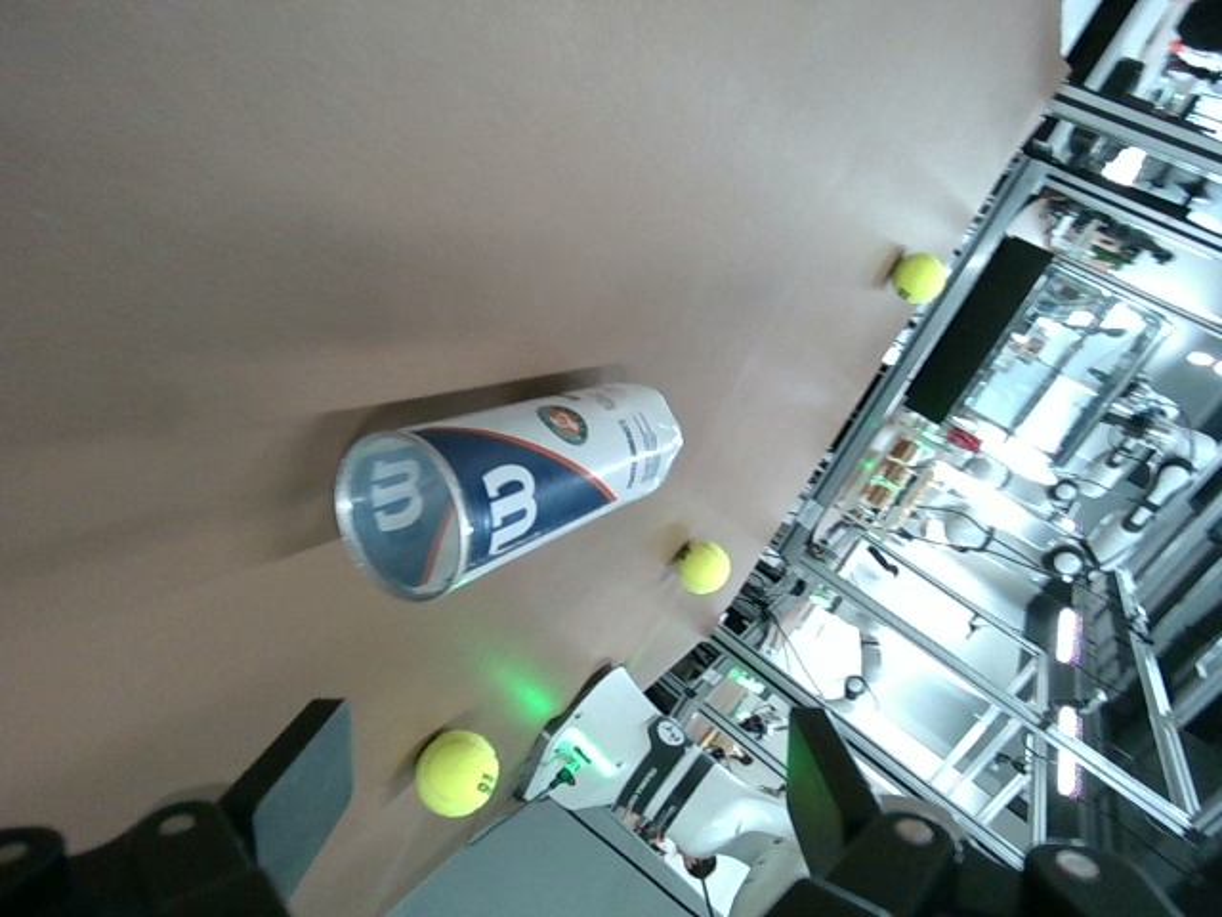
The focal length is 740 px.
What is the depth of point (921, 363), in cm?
199.6
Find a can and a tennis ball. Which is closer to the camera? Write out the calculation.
Can: at (443, 501), depth ≈ 30.0 cm
Tennis ball: at (455, 765), depth ≈ 58.7 cm
Comparison: 30.0 < 58.7
Answer: can
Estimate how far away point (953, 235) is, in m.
1.234
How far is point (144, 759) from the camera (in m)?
0.326
